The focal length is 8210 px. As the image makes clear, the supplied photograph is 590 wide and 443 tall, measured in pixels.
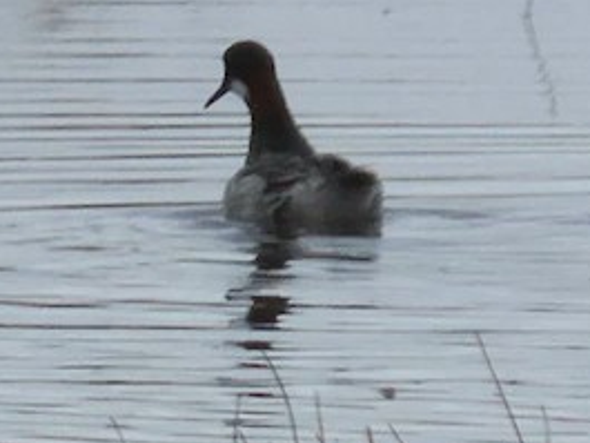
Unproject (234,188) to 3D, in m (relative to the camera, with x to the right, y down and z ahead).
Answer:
(-0.21, -0.11, 28.07)

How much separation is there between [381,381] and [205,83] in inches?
500

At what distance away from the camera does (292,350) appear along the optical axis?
22.2 m

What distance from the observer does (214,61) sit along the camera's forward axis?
34.6 m

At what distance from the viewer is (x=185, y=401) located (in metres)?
20.7

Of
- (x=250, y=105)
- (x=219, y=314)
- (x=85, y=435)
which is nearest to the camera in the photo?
(x=85, y=435)

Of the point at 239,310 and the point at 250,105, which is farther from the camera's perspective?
the point at 250,105

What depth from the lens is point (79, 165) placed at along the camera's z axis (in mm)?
29817

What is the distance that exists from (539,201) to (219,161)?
11.8 ft

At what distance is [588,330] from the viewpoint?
22.7 metres

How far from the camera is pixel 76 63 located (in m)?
34.6

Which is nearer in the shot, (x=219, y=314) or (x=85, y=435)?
(x=85, y=435)

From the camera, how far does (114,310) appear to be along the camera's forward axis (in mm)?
23794

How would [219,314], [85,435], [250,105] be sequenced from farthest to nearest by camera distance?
[250,105] → [219,314] → [85,435]

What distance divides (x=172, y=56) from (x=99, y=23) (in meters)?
2.17

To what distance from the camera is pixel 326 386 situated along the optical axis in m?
21.0

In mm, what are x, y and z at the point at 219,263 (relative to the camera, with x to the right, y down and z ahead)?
(-240, 134, 26071)

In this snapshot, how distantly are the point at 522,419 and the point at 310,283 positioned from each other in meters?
5.25

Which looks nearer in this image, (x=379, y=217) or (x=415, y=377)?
(x=415, y=377)

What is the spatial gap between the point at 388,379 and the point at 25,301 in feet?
10.6

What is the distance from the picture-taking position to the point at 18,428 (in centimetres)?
1994

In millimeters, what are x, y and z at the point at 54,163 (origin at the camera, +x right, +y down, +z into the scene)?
(-873, -210, 29850)

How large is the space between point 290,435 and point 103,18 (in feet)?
58.9
